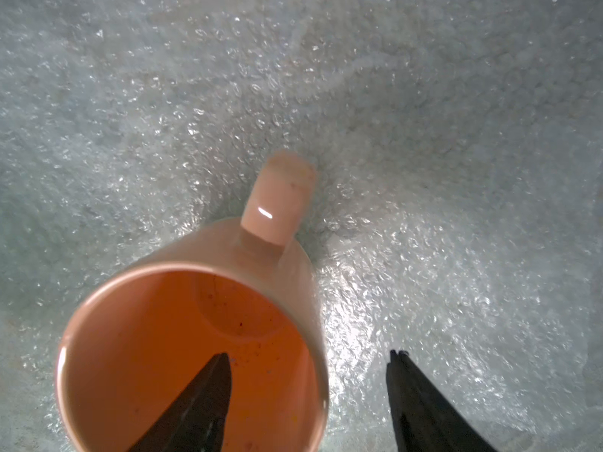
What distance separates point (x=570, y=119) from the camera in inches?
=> ~6.2 inches
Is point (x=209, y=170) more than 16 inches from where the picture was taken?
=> Nope
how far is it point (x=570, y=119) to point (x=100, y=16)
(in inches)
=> ~11.3 inches
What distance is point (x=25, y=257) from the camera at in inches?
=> ~6.7 inches
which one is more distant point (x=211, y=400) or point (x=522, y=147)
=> Point (x=522, y=147)
